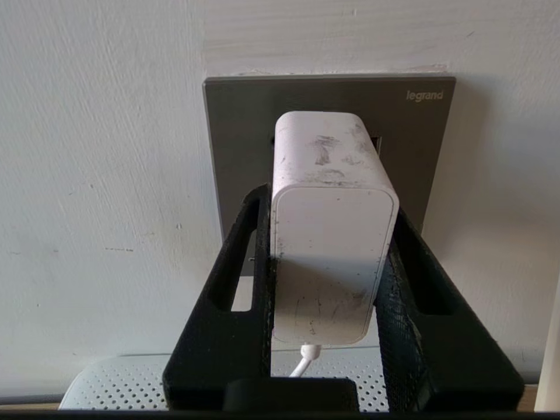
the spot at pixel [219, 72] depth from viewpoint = 15.0 centimeters
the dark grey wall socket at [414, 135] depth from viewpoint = 15.1 centimeters
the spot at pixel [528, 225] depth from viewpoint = 19.7 centimeters
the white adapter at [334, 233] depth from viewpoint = 9.3 centimeters
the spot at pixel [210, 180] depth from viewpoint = 17.1 centimeters
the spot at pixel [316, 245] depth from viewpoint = 9.5 centimeters
